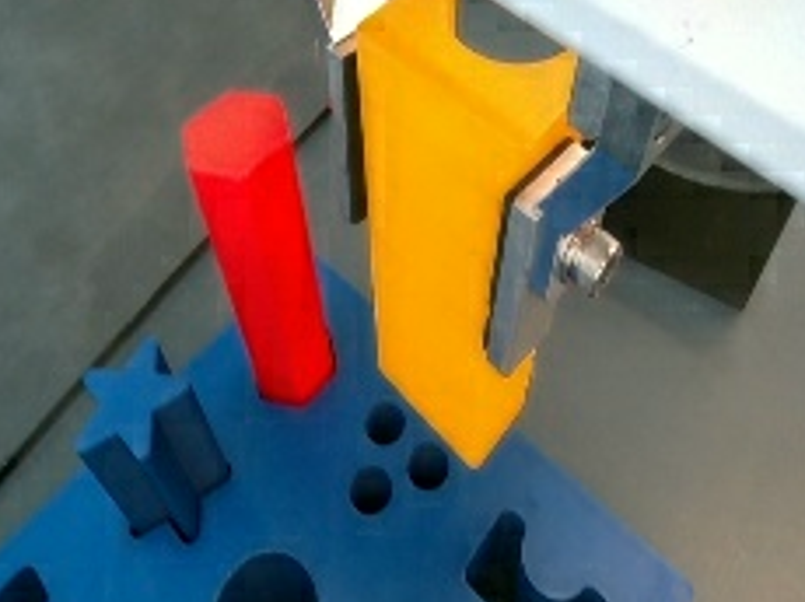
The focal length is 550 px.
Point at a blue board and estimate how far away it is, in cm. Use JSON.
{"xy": [400, 533], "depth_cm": 23.1}
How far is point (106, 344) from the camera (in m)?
0.34
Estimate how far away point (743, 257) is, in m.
0.32
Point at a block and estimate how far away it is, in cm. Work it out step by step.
Pixel: (239, 152)
Edge pixels: (218, 257), (311, 239)
Size in the image = √((311 − 218)² + (257 − 239)²) = 95 px
True size ≈ 3.6 cm
Depth = focal length × true size ÷ size in the image = 550 × 3.6 ÷ 95 = 20.8 cm
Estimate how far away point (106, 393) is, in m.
0.21
